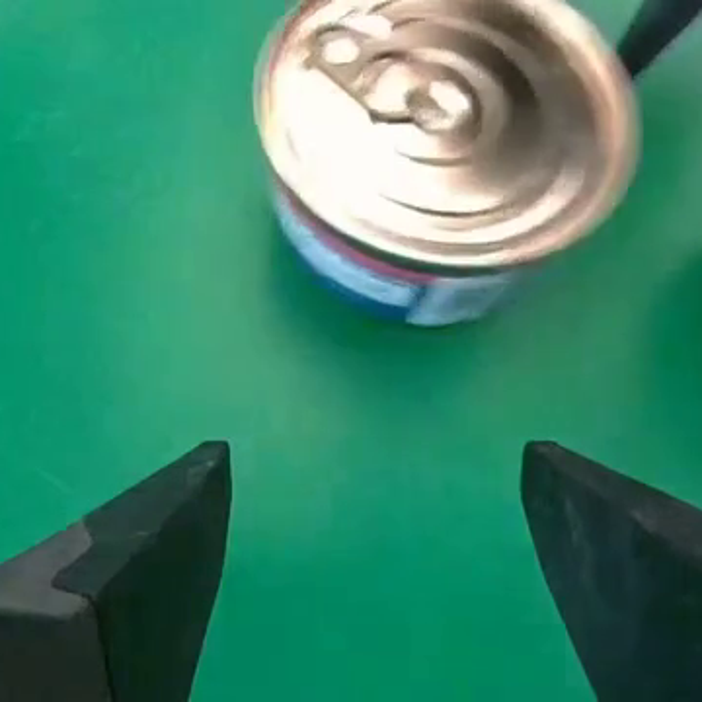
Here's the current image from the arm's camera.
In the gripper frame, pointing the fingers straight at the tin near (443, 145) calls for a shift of 1.7 cm to the right and 5.2 cm up.
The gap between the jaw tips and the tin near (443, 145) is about 7.3 cm.
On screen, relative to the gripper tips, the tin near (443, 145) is higher.
